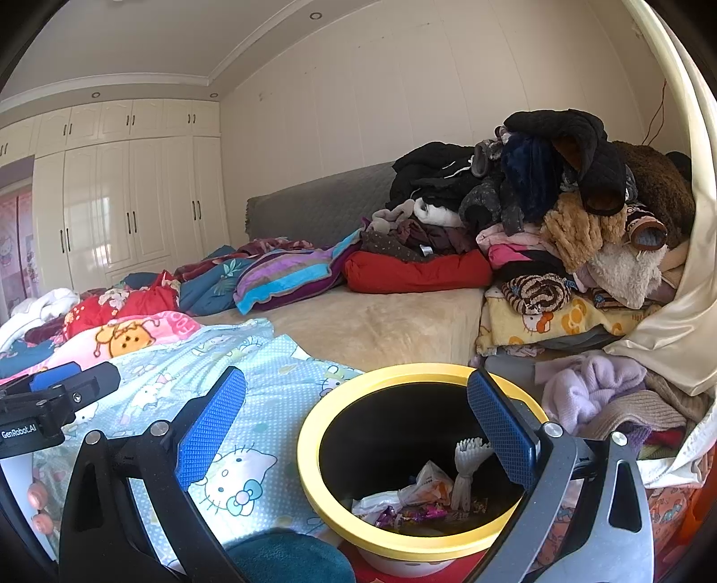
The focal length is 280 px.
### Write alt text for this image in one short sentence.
A gripper reaches toward a bin beside a bed piled with clothes and blankets.

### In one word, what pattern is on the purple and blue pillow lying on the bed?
Stripes

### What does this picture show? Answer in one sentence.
A two-jawed gripper with blue pads is held over a yellow-rimmed bin with some rubbish in it, in a cluttered bedroom with heaps of clothes and bedding.

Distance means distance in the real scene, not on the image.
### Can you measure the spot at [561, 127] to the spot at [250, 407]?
97.1 cm

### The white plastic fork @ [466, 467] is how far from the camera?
30.9 cm

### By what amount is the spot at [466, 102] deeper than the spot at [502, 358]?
57.1 cm

